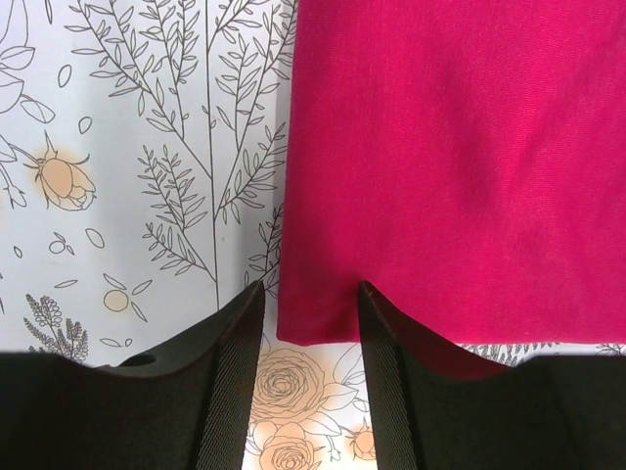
Of the spot at pixel x=55, y=93 and the spot at pixel x=271, y=298, the shallower in depth is the spot at pixel x=55, y=93.
The estimated depth of the spot at pixel x=176, y=213 from the camera is 140 mm.
The direct distance between the spot at pixel x=482, y=155 and the spot at pixel x=176, y=213 works out to 113 mm.
The distance between the lens and the spot at pixel x=198, y=227 is 143 mm.
